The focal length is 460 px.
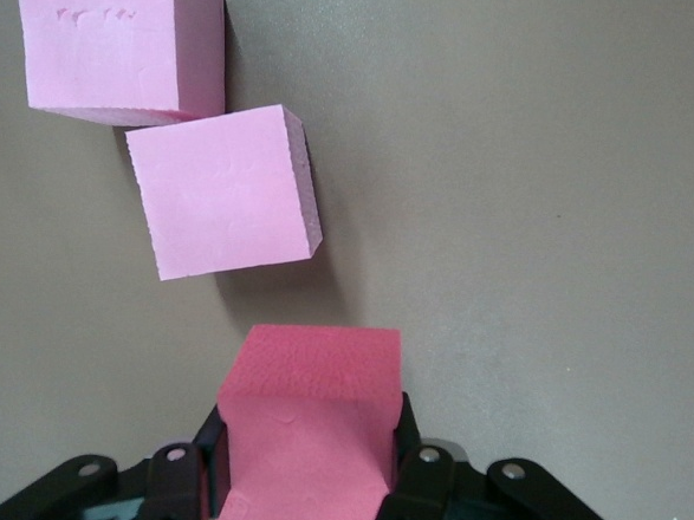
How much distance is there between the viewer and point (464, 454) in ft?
0.805

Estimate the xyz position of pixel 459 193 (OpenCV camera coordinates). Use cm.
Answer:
(5.7, -3.4, 23.2)

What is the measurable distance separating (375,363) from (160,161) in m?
0.112

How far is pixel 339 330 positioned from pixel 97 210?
0.154m

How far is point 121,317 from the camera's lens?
0.252m

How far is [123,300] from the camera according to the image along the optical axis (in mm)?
250

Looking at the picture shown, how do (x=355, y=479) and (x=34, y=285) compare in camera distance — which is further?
(x=34, y=285)

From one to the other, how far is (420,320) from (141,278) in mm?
153

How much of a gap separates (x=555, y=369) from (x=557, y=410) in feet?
0.080

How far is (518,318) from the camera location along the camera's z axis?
0.243m

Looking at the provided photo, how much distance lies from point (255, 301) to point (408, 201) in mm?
97

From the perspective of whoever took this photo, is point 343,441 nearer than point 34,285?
Yes

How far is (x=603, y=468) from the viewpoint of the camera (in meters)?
0.256

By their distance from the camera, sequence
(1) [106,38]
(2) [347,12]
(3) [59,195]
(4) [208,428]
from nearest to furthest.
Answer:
1. (4) [208,428]
2. (1) [106,38]
3. (2) [347,12]
4. (3) [59,195]

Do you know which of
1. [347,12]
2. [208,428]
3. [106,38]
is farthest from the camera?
[347,12]

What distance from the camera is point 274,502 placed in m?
0.137

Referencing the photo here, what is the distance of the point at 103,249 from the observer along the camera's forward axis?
24.6cm

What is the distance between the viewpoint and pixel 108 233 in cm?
24.4

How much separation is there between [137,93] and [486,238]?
0.564 ft

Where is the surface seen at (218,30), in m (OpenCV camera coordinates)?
(-0.061, -0.108, 0.214)

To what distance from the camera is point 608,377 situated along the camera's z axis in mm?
247

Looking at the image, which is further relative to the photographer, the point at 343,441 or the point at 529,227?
the point at 529,227

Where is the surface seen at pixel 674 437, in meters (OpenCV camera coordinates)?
(0.180, 0.098, 0.251)
